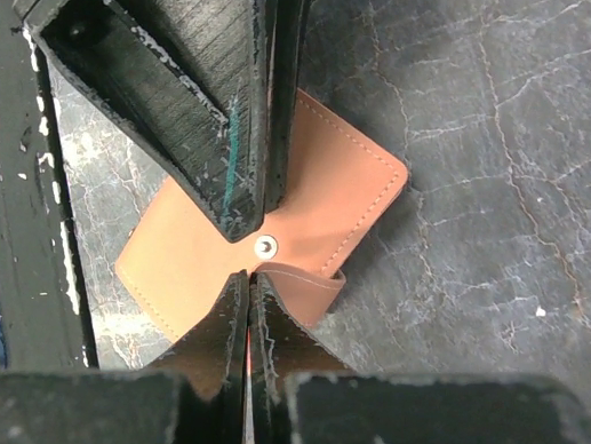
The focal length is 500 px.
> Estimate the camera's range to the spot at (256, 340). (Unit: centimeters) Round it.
9
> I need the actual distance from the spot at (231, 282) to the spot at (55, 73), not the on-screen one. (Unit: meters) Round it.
0.17
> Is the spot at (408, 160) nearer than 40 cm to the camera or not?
yes
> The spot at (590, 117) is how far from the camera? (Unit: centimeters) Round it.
16
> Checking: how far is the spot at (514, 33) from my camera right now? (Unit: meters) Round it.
0.17
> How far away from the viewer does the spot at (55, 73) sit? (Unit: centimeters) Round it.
24
